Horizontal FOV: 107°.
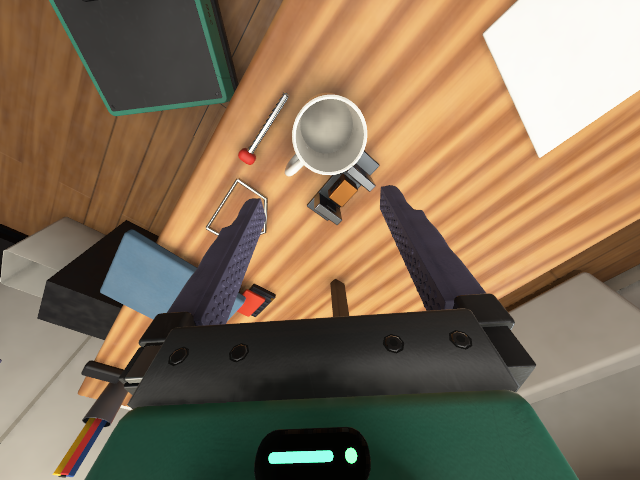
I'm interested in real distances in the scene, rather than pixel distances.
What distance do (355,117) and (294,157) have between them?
10.3 centimetres

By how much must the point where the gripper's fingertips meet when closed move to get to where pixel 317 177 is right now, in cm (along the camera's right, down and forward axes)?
(-0.5, -8.1, 23.9)

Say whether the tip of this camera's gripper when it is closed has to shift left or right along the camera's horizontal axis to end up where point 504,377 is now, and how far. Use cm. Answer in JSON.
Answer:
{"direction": "right", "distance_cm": 3.6}

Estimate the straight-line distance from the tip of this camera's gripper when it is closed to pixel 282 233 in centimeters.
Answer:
31.0

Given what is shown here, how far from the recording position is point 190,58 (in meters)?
0.705

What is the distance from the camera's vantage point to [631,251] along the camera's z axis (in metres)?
1.473

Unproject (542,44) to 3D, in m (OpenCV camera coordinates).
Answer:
(0.288, -0.253, 0.309)

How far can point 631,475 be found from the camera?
3.934 ft

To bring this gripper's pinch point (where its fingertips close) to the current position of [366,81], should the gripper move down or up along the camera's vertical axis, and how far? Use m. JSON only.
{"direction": "up", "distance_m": 0.194}

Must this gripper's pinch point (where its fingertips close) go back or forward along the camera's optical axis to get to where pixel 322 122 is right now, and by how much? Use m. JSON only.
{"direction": "forward", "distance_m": 0.186}

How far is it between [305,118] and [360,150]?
0.367ft

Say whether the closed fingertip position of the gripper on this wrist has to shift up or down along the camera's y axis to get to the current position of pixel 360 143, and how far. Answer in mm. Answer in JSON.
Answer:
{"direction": "up", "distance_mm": 96}

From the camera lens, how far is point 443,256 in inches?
3.69

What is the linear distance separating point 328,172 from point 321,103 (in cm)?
11.1

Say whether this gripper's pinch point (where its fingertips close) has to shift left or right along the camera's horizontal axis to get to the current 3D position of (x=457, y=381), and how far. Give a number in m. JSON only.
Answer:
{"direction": "right", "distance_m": 0.027}

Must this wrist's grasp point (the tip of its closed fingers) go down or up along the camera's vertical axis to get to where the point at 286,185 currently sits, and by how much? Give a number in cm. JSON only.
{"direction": "up", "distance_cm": 6.9}

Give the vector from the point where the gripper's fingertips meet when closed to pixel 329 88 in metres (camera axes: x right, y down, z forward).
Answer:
(0.013, -0.186, 0.168)

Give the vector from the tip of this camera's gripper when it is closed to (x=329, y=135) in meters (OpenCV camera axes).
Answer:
(0.014, -0.133, 0.197)

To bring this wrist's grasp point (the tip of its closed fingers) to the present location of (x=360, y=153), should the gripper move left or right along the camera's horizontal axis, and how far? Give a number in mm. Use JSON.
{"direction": "right", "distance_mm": 50}

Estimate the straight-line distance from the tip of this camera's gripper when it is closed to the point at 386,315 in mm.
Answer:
115
